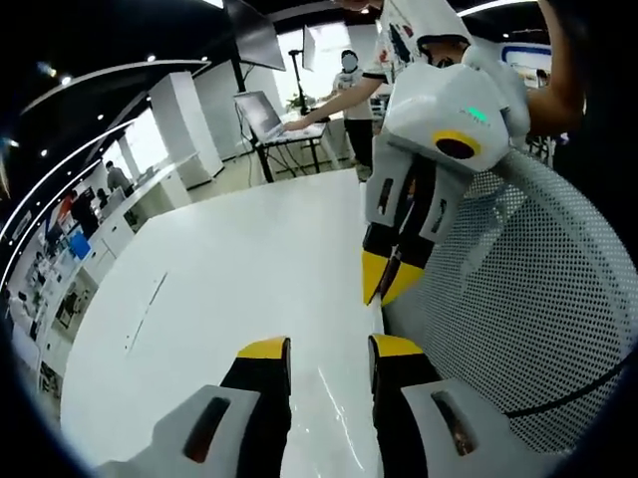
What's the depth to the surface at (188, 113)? I'd say 3063 millimetres.
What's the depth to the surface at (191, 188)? I'd say 3831 millimetres.
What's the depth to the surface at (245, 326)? I'd say 343 millimetres.
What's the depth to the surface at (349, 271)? I'd say 395 millimetres.
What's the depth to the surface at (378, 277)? I'd say 172 millimetres.
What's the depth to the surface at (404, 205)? I'd say 164 millimetres.
